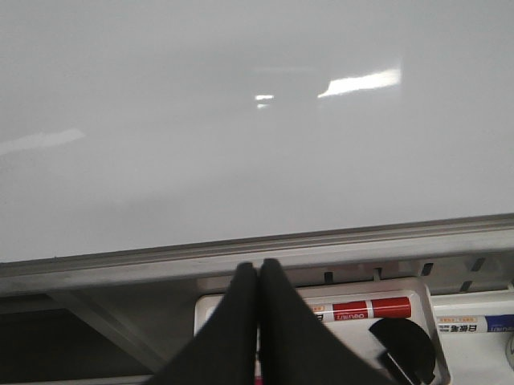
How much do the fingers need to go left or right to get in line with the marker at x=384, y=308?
My estimate is 10.7 centimeters to the right.

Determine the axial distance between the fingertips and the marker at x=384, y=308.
Approximately 17.6 centimeters.

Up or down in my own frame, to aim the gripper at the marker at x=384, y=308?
Go down.

